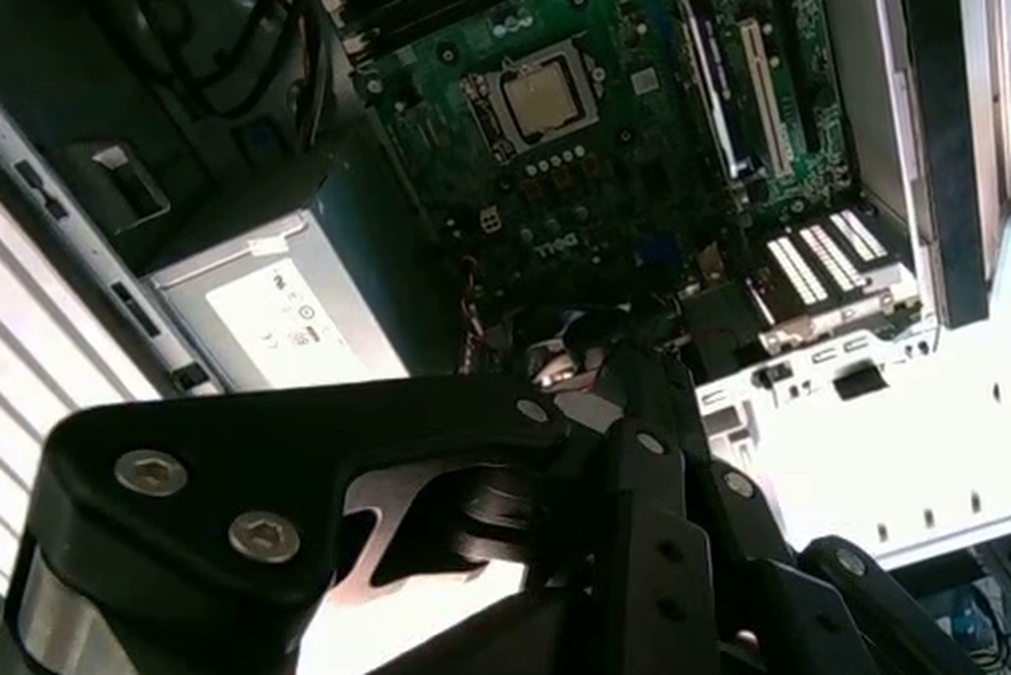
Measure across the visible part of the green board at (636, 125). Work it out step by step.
True size ≈ 25.0 cm
Endpoints: (403, 168), (835, 90)
Size in pixels = √((835 - 403)² + (168 - 90)²) = 439 px
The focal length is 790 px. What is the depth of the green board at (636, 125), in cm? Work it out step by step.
Distance = focal length · true size / size in pixels = 790 · 25.0 / 439 = 45.0 cm
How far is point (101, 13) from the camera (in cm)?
39.9
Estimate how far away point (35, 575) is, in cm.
7.6
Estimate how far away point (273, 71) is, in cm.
41.3
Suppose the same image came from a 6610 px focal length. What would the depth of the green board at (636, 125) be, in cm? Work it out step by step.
Distance = focal length · true size / size in pixels = 6610 · 25.0 / 439 = 376.4 cm
